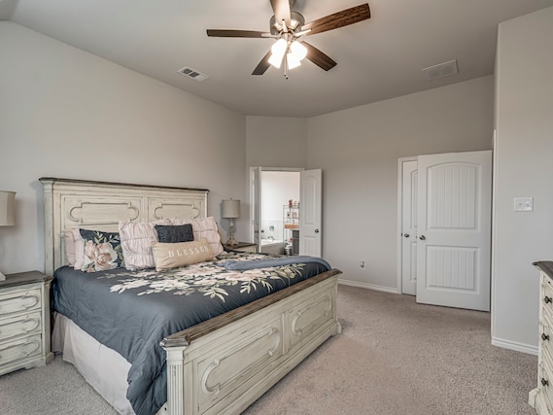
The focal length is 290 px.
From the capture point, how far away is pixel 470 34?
9.15 ft

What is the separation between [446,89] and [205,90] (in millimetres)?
3360

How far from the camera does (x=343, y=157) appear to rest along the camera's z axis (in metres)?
5.01

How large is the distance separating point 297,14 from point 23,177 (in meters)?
2.79

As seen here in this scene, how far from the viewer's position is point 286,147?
5.31 meters

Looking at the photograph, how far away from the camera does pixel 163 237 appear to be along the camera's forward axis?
9.20 feet

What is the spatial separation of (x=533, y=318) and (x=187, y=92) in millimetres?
4610

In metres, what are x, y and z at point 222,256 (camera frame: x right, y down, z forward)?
(-0.62, 0.55, 3.28)

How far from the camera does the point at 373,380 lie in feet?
7.17

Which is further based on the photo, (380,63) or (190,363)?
(380,63)

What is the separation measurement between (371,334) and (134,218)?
290 centimetres

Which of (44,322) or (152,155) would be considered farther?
(152,155)

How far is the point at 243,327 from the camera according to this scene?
1820 millimetres

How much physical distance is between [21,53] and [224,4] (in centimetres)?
193

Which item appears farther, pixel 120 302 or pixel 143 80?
pixel 143 80

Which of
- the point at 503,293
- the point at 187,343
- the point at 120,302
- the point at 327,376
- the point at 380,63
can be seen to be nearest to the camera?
the point at 187,343

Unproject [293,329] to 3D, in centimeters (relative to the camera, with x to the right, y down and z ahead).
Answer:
(13, 98, 232)

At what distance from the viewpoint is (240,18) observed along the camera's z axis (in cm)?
251

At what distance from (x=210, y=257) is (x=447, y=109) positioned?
12.3 feet

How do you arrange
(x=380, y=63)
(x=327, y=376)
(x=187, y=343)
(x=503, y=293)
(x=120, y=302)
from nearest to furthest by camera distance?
(x=187, y=343), (x=120, y=302), (x=327, y=376), (x=503, y=293), (x=380, y=63)

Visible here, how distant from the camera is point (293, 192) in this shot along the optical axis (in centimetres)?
839

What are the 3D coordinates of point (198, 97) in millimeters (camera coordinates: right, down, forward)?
(-1143, -1613, 4233)

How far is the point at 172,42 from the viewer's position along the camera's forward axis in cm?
283
